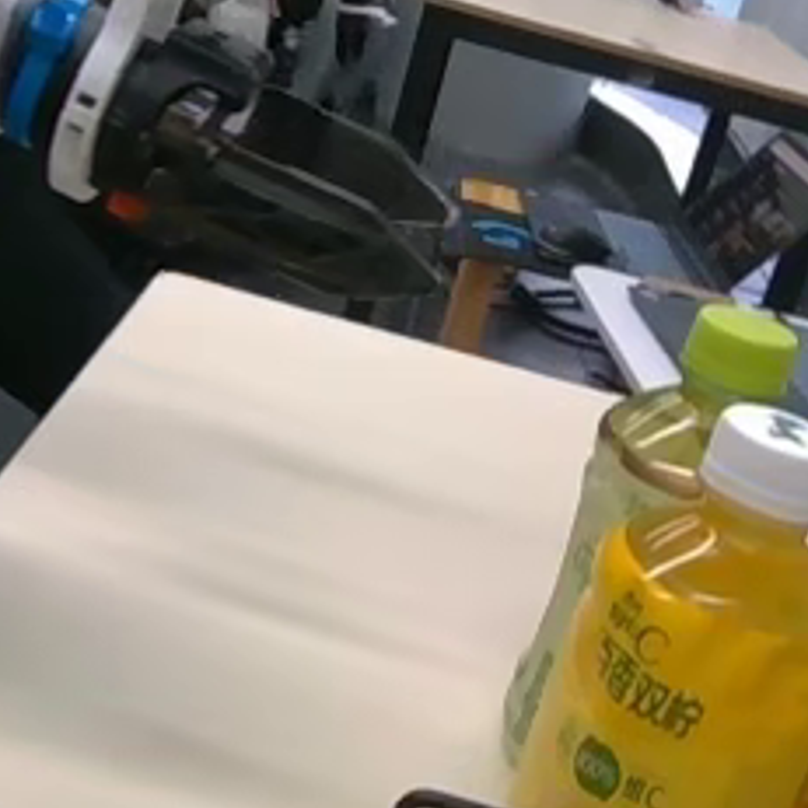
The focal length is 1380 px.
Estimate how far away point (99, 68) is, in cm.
40.3
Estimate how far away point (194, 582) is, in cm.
47.0
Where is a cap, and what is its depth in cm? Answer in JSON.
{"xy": [771, 459], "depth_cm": 31.1}
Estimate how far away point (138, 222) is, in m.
0.426
